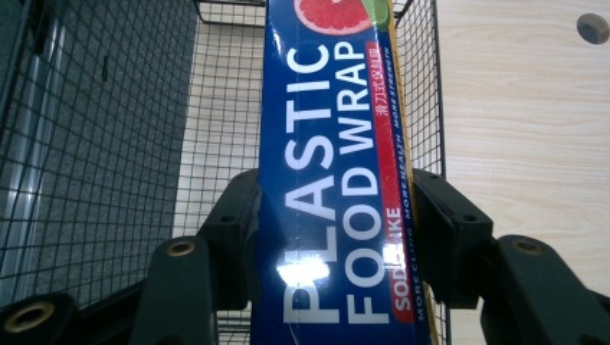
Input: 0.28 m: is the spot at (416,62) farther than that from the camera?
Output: Yes.
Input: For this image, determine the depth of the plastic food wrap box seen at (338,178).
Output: 0.09 m.
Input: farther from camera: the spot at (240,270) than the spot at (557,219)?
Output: No.
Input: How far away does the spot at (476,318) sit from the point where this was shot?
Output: 0.35 m.
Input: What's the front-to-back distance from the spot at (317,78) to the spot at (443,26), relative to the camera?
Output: 0.32 m.
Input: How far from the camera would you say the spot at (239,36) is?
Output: 0.39 m.
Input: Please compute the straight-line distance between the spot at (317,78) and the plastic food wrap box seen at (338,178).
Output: 0.03 m.
